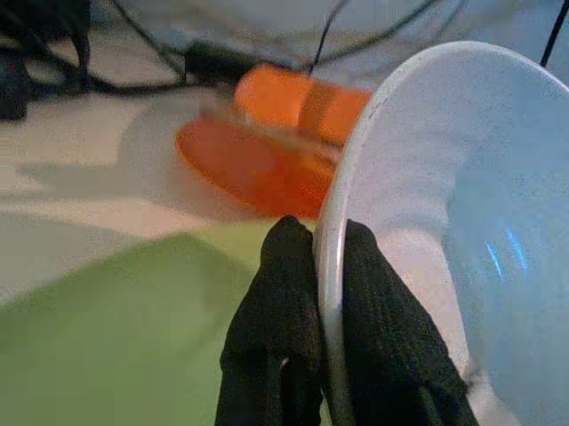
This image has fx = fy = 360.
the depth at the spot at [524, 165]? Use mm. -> It's about 144 mm away.
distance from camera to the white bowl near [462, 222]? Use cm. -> Estimated at 15.4 cm.
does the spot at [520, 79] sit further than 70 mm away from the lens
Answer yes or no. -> Yes
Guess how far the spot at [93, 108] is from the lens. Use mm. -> I'd estimate 322 mm.
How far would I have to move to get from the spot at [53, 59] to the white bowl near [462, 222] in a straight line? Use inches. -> Somewhere around 15.7 in.
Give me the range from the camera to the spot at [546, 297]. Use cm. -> I'd estimate 14.9 cm.
